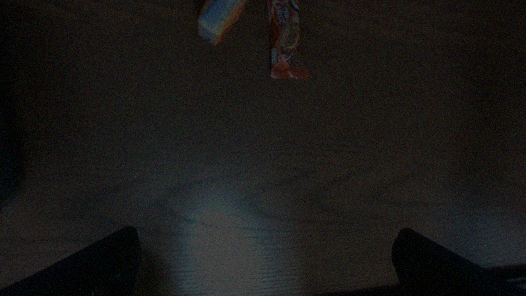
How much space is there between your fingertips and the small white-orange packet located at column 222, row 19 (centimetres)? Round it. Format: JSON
{"result_cm": 24}

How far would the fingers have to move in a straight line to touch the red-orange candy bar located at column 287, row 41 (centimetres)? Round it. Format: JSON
{"result_cm": 27}

